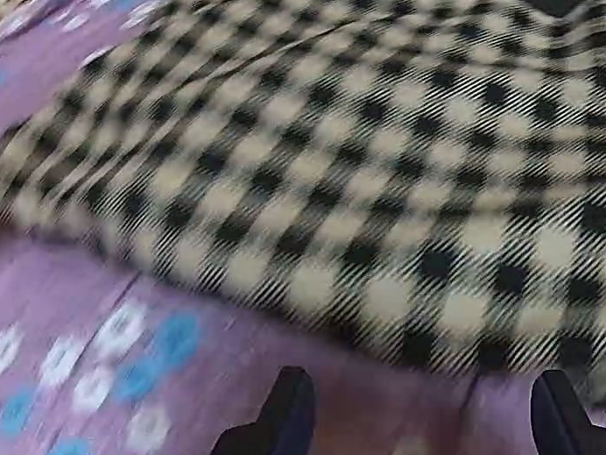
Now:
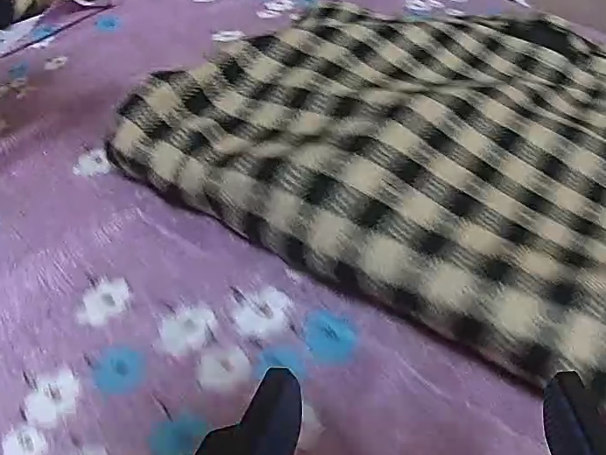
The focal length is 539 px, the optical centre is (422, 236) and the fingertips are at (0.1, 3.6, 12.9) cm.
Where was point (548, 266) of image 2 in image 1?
[352, 221]
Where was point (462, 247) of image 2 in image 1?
[266, 221]
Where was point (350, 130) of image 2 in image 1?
[166, 130]
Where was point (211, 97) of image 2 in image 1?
[57, 134]
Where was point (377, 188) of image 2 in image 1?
[185, 184]
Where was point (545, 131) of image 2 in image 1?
[364, 72]
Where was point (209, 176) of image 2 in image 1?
[57, 214]
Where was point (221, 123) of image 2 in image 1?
[67, 157]
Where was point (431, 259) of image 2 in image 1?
[235, 242]
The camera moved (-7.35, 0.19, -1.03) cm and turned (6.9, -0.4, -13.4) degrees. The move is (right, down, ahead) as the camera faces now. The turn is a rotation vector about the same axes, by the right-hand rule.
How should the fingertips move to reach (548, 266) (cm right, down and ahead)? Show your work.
In image 1: (352, 221)
Lens distortion: small
Corrected for the turn = (352, 221) rotated by (-6.9, 0.4, 13.4) degrees = (353, 270)
Shift in x = 353 - 548 = -195 px
Pixels from centre = 353 - 422 = -69 px
Depth = (focal length × move right - pixels from centre × move ahead) / shift = (539 × (-7.35) - (-69) × (-1.03)) / (-195) = (-3961.65 - 71.07) / (-195) = -4032.72 / (-195) = 20.7 cm
Right of the camera = (x - centre x) × depth / focal length = (548 - 422) × 20.7 / 539 = 4.8 cm
Down from the camera = (y - centre y) × depth / focal length = (266 - 236) × 20.7 / 539 = 1.2 cm
Offset = (right, down, depth) - fingertips = (4.8, 1.2, 20.7) - (0.1, 3.6, 12.9) = (4.7, -2.4, 7.8) cm
Would the fingertips close on that exact spot? no
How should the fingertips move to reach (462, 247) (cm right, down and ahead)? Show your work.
In image 1: (266, 221)
Lens distortion: small
Corrected for the turn = (266, 221) rotated by (-6.9, 0.4, 13.4) degrees = (270, 250)
Shift in x = 270 - 462 = -192 px
Pixels from centre = 270 - 422 = -152 px
Depth = (focal length × move right - pixels from centre × move ahead) / shift = (539 × (-7.35) - (-152) × (-1.03)) / (-192) = (-3961.65 - 156.56) / (-192) = -4118.21 / (-192) = 21.4 cm
Right of the camera = (x - centre x) × depth / focal length = (462 - 422) × 21.4 / 539 = 1.6 cm
Down from the camera = (y - centre y) × depth / focal length = (247 - 236) × 21.4 / 539 = 0.4 cm
Offset = (right, down, depth) - fingertips = (1.6, 0.4, 21.4) - (0.1, 3.6, 12.9) = (1.5, -3.2, 8.5) cm
Would the fingertips close on that exact spot? no
